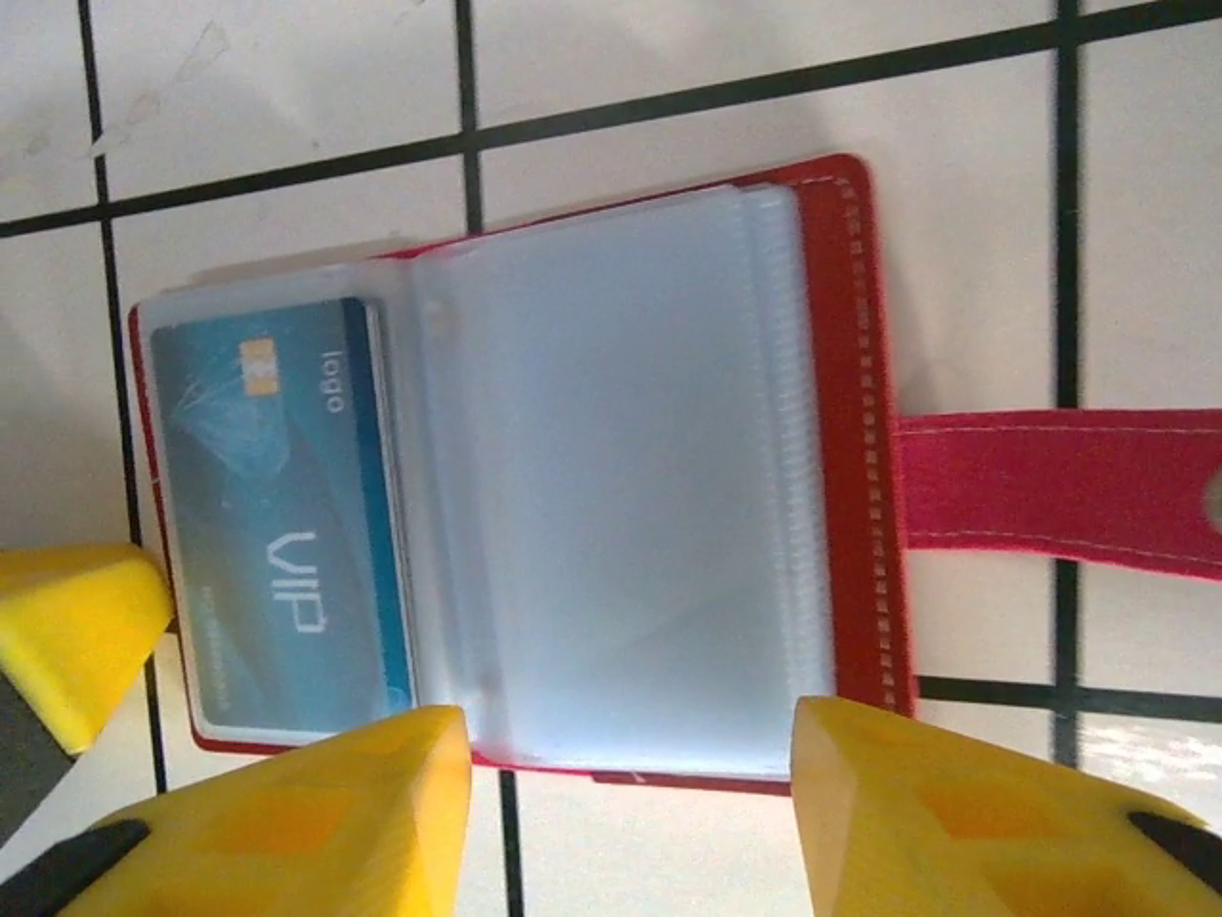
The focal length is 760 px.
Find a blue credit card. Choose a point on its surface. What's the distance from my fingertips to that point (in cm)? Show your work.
Where the fingertips would meet: pixel (627, 745), depth ≈ 9.3 cm
Blue credit card: pixel (277, 491), depth ≈ 15.0 cm
Forward = object depth − fingertip depth = 15.0 − 9.3 = 5.7 cm
Right of the fingertips ≈ -6.8 cm
Down from the fingertips ≈ -2.9 cm
Straight-line distance = √(forward² + right² + down²) = √(5.7² + (-6.8)² + (-2.9)²) = 9.3 cm
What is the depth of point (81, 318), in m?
0.183
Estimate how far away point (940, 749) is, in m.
0.074
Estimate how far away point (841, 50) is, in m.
0.119
